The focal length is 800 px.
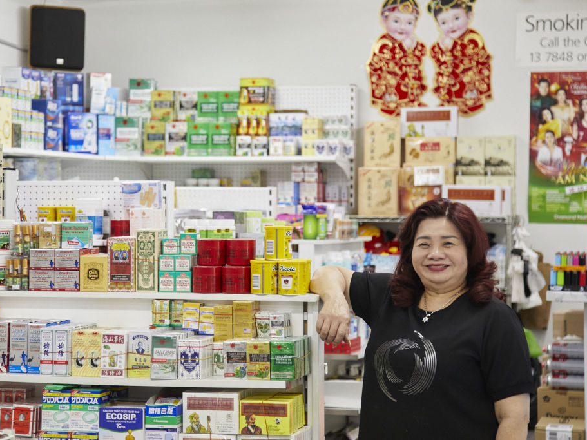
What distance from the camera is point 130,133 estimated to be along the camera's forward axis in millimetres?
7179

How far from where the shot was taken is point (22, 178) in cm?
588

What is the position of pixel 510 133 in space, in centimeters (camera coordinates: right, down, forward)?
(195, -78, 723)

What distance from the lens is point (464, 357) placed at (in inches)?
95.3

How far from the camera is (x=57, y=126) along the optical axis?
21.4 ft

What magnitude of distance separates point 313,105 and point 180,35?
167 centimetres

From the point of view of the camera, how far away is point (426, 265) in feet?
8.47

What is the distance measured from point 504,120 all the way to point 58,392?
507 cm

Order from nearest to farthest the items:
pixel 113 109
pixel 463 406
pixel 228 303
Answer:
pixel 463 406 → pixel 228 303 → pixel 113 109

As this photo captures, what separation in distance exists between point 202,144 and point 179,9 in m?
1.78

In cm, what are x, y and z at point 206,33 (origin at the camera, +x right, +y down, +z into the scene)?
(-88, -188, 804)

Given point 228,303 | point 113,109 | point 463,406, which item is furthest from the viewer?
point 113,109

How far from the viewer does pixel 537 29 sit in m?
7.19

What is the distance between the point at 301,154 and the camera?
6954mm

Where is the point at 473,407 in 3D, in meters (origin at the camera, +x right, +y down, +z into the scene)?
(0.54, 0.57, 2.42)

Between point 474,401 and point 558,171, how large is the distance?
200 inches

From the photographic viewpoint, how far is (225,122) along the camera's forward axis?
708 cm

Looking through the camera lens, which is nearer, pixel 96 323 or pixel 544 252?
pixel 96 323

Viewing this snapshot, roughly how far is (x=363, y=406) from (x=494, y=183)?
4.58 meters

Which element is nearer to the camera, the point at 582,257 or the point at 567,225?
the point at 582,257

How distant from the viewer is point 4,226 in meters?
3.68

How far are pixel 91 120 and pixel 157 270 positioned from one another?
366 centimetres

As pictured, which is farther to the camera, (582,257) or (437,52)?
(437,52)
